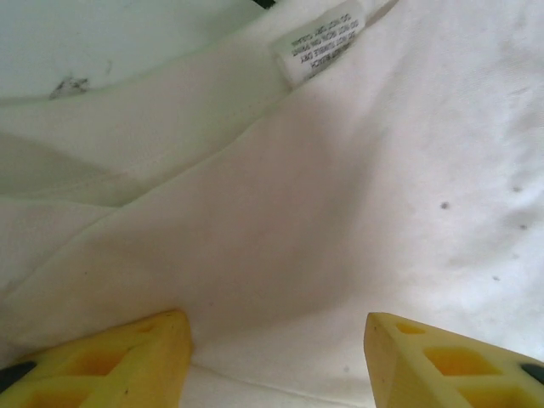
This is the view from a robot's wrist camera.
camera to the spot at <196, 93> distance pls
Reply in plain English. Around 3.6 inches.
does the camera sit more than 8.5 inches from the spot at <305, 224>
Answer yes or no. No.
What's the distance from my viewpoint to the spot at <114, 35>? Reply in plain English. About 3.3 inches.
